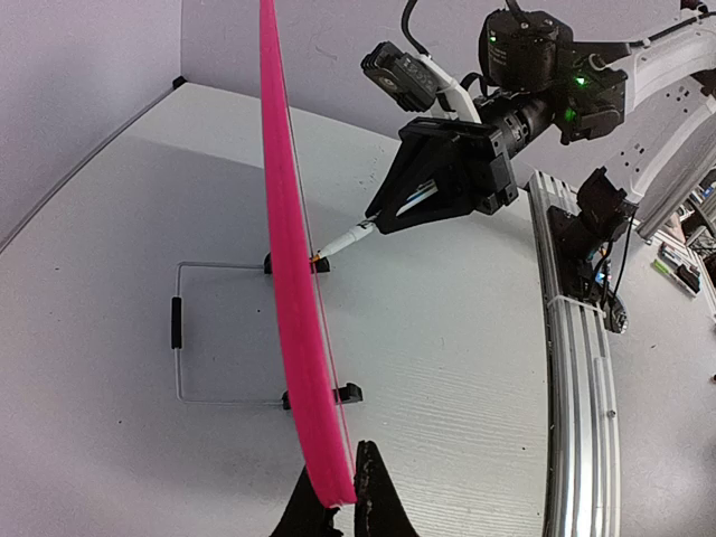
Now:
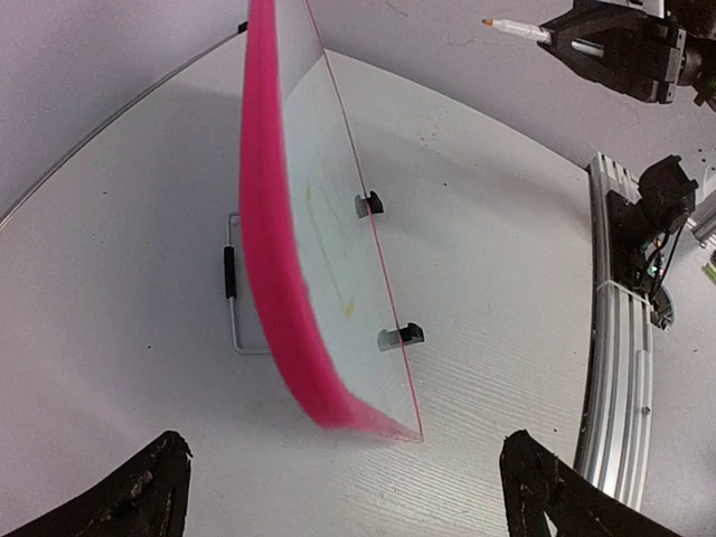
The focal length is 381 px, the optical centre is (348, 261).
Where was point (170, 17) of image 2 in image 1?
[106, 80]
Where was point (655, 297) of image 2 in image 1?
[606, 302]
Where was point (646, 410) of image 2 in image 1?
[611, 413]
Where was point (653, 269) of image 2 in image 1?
[601, 276]
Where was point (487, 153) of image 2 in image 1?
hidden
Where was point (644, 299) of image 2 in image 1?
[596, 307]
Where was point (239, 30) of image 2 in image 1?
[175, 85]
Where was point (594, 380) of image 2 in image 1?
[555, 395]
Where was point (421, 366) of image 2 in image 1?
[383, 408]
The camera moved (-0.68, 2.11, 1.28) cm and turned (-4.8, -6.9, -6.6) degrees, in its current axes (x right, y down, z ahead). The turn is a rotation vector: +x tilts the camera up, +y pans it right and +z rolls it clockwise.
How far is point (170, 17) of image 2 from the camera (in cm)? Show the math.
Match in image 1: (106, 80)
Lens distortion: too large to triangulate
Depth by eye ≈ 48.0 cm
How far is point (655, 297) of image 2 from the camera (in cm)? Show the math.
Match in image 1: (606, 302)
Lens distortion: too large to triangulate
Depth by eye ≈ 44.1 cm
